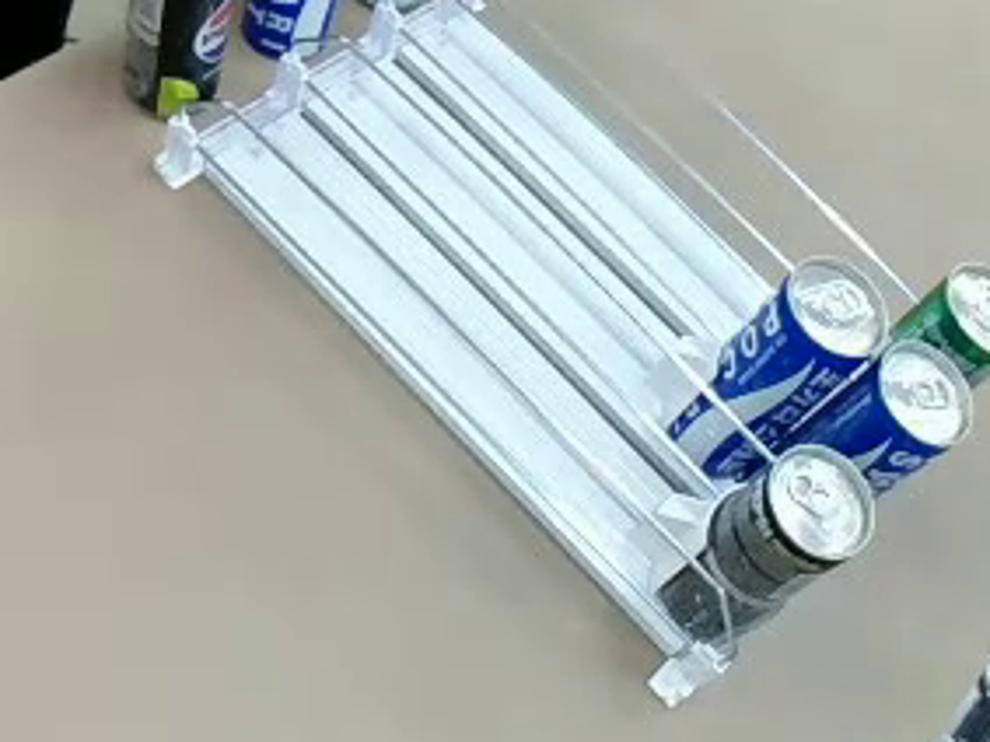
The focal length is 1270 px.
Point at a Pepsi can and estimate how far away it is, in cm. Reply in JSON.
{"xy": [823, 320], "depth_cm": 52.9}
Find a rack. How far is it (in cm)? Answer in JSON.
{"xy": [488, 218], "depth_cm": 67.6}
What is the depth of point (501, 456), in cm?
61.5
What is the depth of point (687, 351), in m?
0.673
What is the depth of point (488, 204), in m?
0.680
